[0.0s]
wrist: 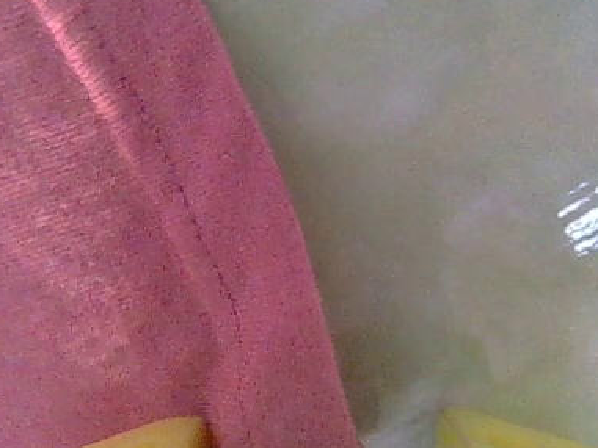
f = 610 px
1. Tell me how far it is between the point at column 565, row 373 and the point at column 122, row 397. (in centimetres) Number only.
6.6
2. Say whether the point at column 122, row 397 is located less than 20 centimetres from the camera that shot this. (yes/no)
yes
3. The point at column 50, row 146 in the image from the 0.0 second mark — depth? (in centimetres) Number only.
8.4
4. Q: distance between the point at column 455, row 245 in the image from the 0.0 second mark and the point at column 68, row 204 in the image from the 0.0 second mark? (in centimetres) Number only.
5.4
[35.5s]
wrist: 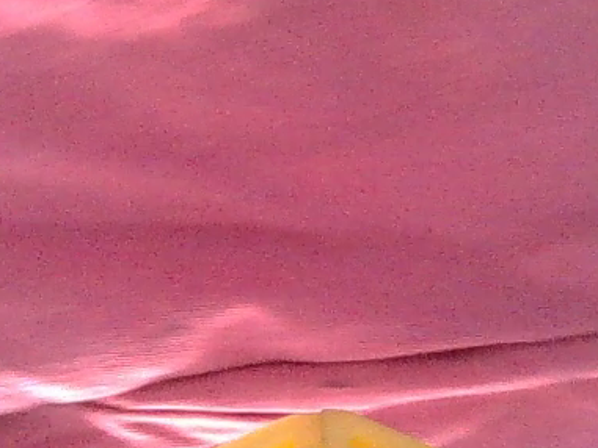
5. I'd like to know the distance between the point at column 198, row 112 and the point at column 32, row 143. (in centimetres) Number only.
3.7
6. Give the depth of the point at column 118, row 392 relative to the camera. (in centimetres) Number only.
15.7
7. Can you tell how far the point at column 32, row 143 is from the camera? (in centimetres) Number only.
13.3
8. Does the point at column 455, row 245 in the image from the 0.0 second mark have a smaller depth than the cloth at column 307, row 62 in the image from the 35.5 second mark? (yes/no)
yes
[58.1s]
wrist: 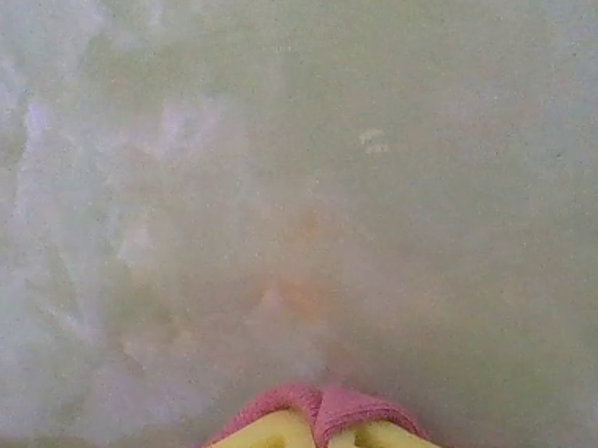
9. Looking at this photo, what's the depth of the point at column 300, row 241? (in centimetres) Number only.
9.9
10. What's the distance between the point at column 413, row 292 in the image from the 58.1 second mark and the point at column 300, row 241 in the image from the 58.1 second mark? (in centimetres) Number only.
2.0
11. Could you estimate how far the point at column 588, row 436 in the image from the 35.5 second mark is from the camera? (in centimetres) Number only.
17.8
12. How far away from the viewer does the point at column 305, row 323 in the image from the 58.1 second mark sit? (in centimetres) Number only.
10.2
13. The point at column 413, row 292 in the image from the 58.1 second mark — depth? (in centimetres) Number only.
9.0
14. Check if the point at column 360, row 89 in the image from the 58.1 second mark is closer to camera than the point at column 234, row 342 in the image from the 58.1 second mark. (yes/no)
yes
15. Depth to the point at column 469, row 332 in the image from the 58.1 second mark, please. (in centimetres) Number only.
8.6
